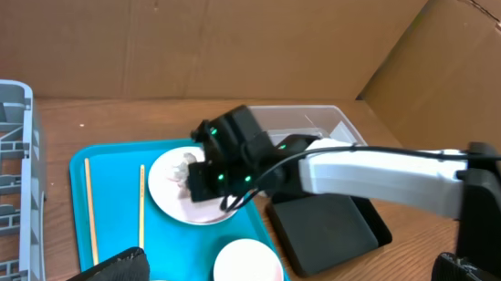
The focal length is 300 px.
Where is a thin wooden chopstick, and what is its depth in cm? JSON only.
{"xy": [88, 172], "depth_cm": 52.0}
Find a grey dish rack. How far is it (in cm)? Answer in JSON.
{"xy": [29, 275], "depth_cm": 32.2}
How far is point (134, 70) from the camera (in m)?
0.633
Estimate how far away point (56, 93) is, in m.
0.591
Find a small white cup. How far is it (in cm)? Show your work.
Pixel: (248, 265)
Edge pixels: (213, 275), (283, 275)
Size in pixels = 283 - 213 = 70 px
Real size: about 11.6 cm
Depth = focal length * real size / size in pixels = 300 * 11.6 / 70 = 49.7 cm
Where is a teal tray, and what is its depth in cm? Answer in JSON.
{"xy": [183, 245], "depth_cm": 51.4}
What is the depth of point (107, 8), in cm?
51.4
